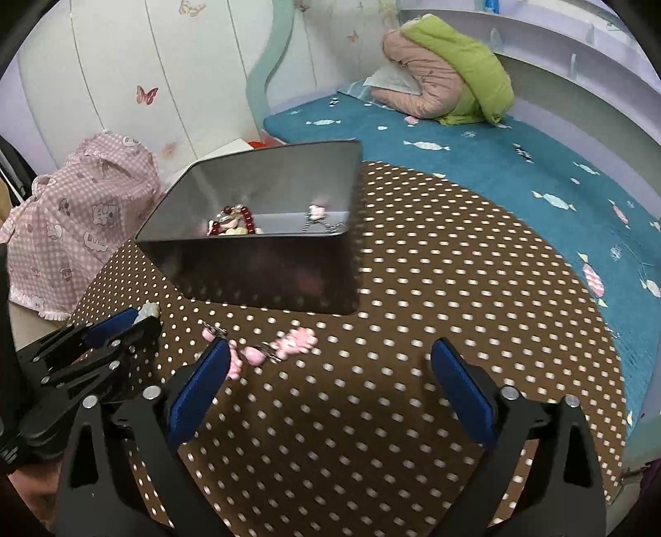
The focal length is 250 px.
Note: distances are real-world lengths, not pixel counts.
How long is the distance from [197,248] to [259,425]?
10.4 centimetres

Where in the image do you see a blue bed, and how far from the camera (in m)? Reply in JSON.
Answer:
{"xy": [517, 157], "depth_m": 0.720}

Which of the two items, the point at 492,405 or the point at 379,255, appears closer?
the point at 492,405

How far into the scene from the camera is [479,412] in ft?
0.205

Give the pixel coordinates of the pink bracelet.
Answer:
[280,349]

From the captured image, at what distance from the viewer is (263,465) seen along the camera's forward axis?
0.104 metres

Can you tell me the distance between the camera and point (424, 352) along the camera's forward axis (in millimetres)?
132

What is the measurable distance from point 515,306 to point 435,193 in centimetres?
12.4

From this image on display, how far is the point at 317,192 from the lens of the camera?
19.7cm

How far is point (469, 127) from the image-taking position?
2.957 feet

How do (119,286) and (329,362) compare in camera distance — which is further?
(119,286)

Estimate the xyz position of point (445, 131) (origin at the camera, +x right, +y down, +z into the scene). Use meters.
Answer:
(0.484, -0.574, 0.877)

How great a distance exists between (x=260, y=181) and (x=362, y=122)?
3.361 feet

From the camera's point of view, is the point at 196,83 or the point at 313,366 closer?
the point at 313,366

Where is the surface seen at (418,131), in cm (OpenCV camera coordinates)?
(36.0, -56.1, 89.3)

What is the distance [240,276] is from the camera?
0.141 meters

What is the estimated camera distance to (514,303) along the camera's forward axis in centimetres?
13.7

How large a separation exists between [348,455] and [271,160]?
0.198 meters

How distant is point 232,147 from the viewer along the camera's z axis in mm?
1155

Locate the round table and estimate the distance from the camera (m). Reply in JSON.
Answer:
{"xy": [413, 289], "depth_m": 0.159}
